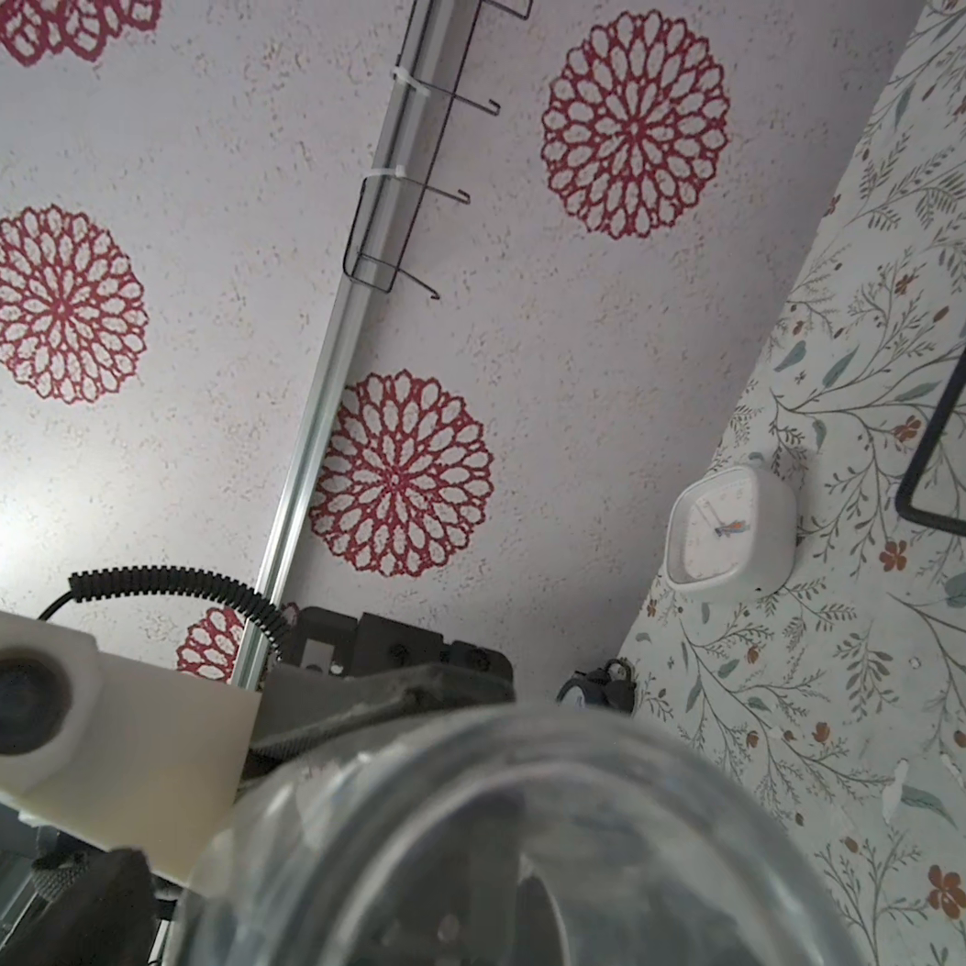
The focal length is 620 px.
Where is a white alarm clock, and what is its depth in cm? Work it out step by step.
Position in the image: (734, 517)
Edges: (727, 599), (734, 467)
Apparent size = √((734 - 727)² + (599 - 467)²) = 132 px
Physical size ≈ 9.6 cm
Distance from the camera = focal length × physical size / apparent size = 620 × 9.6 / 132 = 45.1 cm
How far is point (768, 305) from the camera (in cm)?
59.3
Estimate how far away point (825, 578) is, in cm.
40.3
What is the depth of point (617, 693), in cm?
59.0
